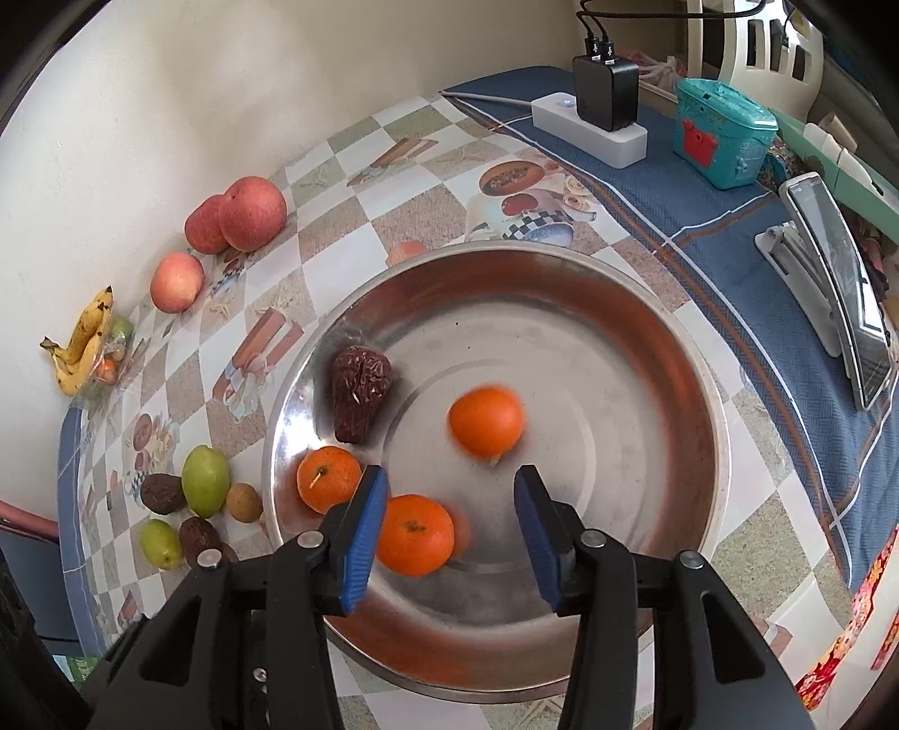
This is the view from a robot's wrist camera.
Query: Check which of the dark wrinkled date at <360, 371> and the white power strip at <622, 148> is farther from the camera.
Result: Looks like the white power strip.
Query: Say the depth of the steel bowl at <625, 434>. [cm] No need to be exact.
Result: It's about 15 centimeters away.
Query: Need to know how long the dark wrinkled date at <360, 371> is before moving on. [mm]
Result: 52 millimeters end to end.
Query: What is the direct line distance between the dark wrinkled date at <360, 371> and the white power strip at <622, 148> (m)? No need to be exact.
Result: Looks like 0.26 meters.
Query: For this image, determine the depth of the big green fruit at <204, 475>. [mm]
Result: Maybe 183 millimeters.
